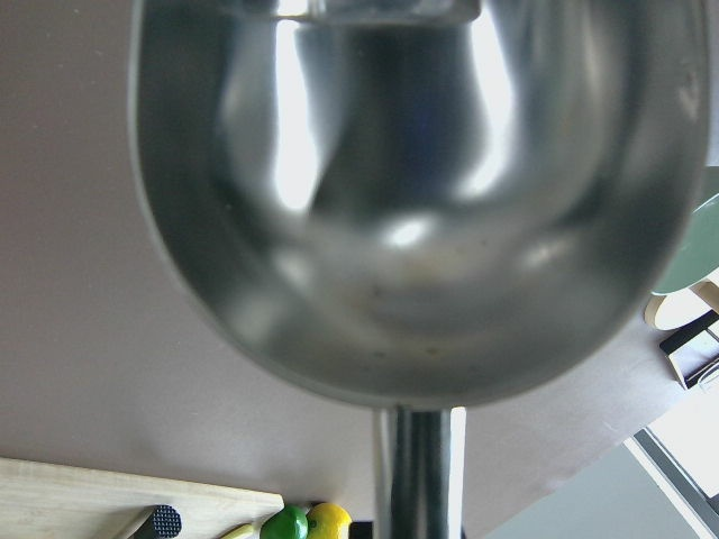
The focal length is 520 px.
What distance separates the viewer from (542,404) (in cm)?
72.1

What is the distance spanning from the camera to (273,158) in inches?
6.19

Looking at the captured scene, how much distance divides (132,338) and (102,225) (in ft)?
0.32

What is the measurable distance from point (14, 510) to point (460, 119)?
0.47 metres

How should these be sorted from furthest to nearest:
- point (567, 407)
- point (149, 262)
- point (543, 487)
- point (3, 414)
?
point (543, 487)
point (567, 407)
point (3, 414)
point (149, 262)

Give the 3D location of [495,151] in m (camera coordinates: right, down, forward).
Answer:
(0.040, -0.034, 0.153)

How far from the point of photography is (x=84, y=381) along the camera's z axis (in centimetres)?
37.2

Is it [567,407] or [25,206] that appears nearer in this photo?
[25,206]

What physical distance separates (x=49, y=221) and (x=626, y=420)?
3.086 ft

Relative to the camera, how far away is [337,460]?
1.970ft

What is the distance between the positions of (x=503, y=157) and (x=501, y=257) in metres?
0.03

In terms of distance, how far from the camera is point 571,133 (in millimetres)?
157

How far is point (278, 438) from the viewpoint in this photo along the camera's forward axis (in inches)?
20.47

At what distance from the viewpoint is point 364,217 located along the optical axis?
14.7cm

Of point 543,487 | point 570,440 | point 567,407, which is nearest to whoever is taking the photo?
point 567,407

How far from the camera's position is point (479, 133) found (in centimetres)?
15.3

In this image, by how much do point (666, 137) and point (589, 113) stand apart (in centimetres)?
6.8

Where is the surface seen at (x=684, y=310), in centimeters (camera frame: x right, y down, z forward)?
(41.6, 5.5, 66.6)

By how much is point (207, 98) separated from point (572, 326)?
137mm

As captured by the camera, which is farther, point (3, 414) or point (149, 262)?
point (3, 414)

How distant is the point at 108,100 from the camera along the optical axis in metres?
0.26

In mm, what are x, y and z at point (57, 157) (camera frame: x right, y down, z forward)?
(-154, -56, 264)

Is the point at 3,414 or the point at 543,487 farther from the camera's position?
the point at 543,487
